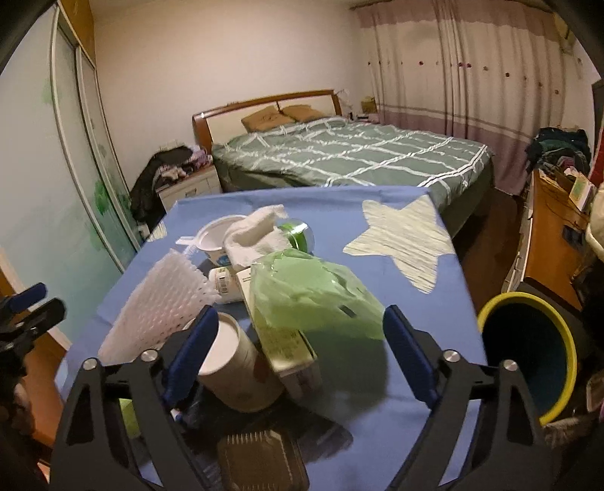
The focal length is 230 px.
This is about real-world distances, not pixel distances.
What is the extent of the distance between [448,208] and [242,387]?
1121 mm

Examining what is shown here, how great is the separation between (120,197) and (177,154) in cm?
65.2

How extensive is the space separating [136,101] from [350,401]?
2.669 m

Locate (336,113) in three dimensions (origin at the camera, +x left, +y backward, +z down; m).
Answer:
(-0.508, -2.805, -1.844)

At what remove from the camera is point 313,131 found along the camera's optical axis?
82.60 inches

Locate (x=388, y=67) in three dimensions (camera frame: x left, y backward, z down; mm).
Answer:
(-1249, -2354, -2521)

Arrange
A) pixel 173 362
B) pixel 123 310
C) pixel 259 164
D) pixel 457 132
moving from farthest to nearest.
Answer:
pixel 457 132 → pixel 259 164 → pixel 123 310 → pixel 173 362

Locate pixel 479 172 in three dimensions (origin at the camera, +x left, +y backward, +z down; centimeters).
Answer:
(-123.3, -116.6, -51.0)

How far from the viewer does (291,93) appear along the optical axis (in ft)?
7.865

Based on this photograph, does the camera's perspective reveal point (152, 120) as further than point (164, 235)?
Yes

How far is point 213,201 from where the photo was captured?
53.6 centimetres

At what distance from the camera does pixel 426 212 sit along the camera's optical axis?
0.374 metres

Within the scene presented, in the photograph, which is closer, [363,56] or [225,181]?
[225,181]

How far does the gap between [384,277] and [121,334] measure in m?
0.310

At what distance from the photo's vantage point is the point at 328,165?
122.3cm

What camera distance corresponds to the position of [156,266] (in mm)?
173

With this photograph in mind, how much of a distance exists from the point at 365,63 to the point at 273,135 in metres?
2.185

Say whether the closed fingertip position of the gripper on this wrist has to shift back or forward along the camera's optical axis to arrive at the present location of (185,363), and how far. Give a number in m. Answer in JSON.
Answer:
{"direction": "back", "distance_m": 0.054}

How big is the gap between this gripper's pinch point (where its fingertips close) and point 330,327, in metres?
0.039

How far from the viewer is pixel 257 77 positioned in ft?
6.889

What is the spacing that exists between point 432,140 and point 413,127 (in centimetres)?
133.4

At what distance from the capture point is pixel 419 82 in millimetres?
2155

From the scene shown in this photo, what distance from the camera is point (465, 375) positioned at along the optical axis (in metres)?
0.054

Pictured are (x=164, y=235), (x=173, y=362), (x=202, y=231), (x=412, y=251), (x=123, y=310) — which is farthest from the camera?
(x=164, y=235)

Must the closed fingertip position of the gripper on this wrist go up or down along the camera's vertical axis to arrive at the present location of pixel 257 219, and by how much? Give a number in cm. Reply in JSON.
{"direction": "up", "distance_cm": 7.2}

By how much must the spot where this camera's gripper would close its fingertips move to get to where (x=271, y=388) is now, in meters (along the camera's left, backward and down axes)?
(0.025, -0.044, 0.086)

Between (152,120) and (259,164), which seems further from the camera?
(152,120)
